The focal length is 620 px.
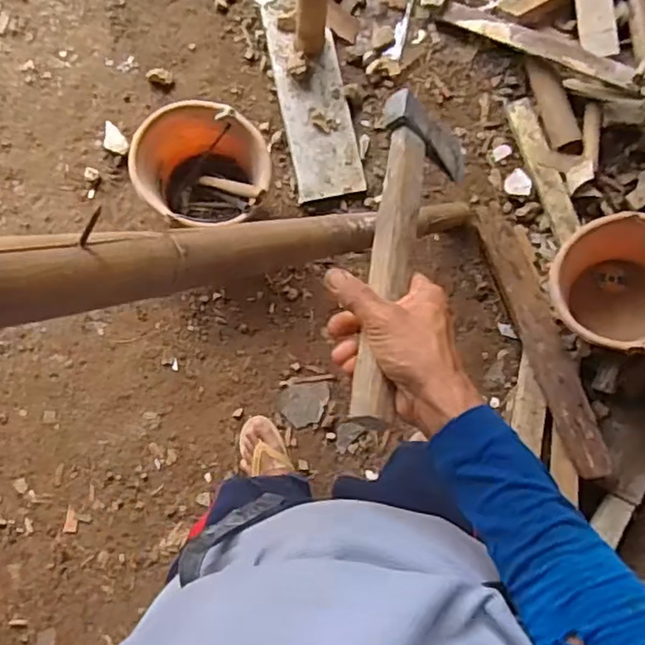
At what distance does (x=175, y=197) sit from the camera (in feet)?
4.532

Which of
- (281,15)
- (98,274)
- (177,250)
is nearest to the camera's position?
(98,274)

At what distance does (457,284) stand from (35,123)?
103.7 centimetres

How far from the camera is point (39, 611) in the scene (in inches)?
49.90

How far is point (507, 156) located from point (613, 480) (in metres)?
0.740

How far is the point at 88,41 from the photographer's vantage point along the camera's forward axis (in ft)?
4.676

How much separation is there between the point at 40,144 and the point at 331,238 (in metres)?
1.008

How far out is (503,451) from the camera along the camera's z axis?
417 millimetres

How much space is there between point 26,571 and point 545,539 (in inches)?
48.35

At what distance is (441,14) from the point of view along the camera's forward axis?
58.50 inches

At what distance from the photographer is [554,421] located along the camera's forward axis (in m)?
1.354

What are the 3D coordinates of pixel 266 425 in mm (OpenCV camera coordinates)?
(-124, 219, 1326)

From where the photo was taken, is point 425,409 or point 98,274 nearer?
point 98,274

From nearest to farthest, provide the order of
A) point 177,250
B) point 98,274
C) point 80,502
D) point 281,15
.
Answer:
point 98,274 → point 177,250 → point 80,502 → point 281,15

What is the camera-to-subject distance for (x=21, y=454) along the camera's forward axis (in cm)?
130.1

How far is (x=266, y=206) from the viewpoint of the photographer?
56.50 inches

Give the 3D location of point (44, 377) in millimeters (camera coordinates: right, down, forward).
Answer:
(-617, 122, 1325)

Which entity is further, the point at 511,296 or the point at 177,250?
the point at 511,296

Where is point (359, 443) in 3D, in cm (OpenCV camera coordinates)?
(7.7, 26.2, 136.6)

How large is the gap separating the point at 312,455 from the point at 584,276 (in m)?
0.701

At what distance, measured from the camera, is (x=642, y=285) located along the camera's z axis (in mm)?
1350

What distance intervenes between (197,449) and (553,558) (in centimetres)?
105.8

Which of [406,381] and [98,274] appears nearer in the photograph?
[98,274]
